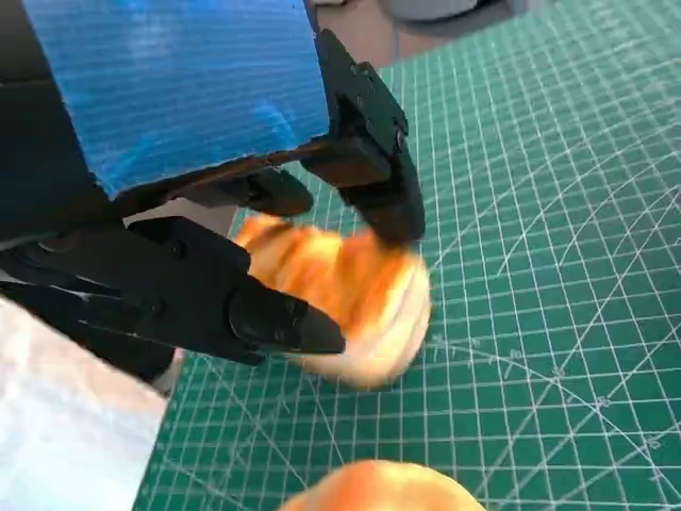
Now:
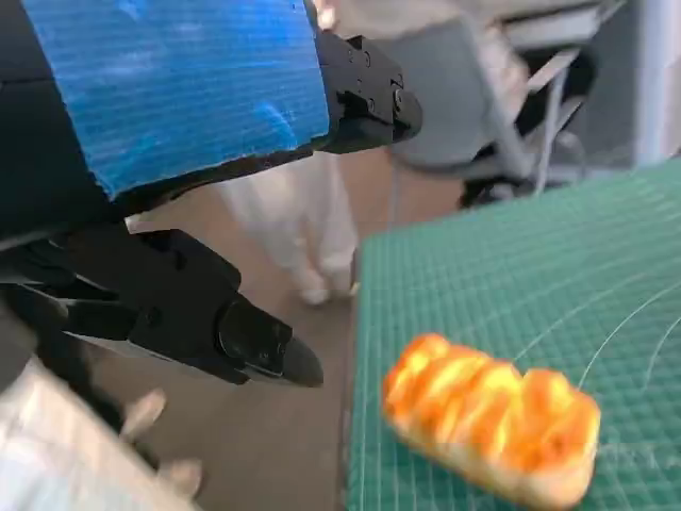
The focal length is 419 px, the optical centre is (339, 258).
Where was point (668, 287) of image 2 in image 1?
[637, 129]
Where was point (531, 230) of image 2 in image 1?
[494, 69]
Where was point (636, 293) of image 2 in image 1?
[593, 139]
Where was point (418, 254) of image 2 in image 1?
hidden
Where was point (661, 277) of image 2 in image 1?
[633, 116]
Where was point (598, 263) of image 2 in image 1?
[560, 104]
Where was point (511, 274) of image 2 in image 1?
[452, 125]
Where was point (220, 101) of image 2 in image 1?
on the gripper
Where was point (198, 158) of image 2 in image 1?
on the gripper
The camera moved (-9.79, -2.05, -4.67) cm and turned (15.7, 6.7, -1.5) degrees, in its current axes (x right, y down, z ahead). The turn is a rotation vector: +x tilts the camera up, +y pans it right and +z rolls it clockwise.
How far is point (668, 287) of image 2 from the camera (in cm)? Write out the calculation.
Same point in image 1: (637, 129)
Lens distortion: small
Corrected for the turn = (637, 129) rotated by (-15.7, -6.7, 1.5) degrees = (560, 259)
Parallax in x = 560 - 668 = -108 px
Pixels from centre = 560 - 339 = 221 px
Depth = (focal length · move right - pixels from centre · move ahead) / parallax = (419 · (-9.79) - 221 · (-4.67)) / (-108) = (-4102.01 - (-1032.07)) / (-108) = -3069.94 / (-108) = 28.4 cm
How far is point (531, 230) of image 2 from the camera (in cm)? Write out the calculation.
Same point in image 1: (494, 69)
Lens distortion: small
Corrected for the turn = (494, 69) rotated by (-15.7, -6.7, 1.5) degrees = (434, 202)
Parallax in x = 434 - 531 = -97 px
Pixels from centre = 434 - 339 = 95 px
Depth = (focal length · move right - pixels from centre · move ahead) / parallax = (419 · (-9.79) - 95 · (-4.67)) / (-97) = (-4102.01 - (-443.65)) / (-97) = -3658.36 / (-97) = 37.7 cm
